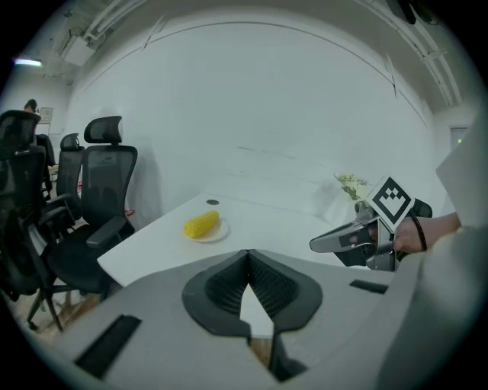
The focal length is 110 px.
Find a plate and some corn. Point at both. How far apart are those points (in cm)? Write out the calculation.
Plate: at (219, 233), depth ≈ 35.4 cm
Corn: at (200, 224), depth ≈ 32.0 cm
Offset across the image ≈ 6.0 cm
Depth offset = 35.4 - 32.0 = 3.4 cm
Total distance = √(offset across the image² + depth offset²) = √(6.0² + 3.4²) = 6.9 cm
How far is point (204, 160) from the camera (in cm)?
67.1
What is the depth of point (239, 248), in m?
0.306
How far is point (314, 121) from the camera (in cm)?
55.0
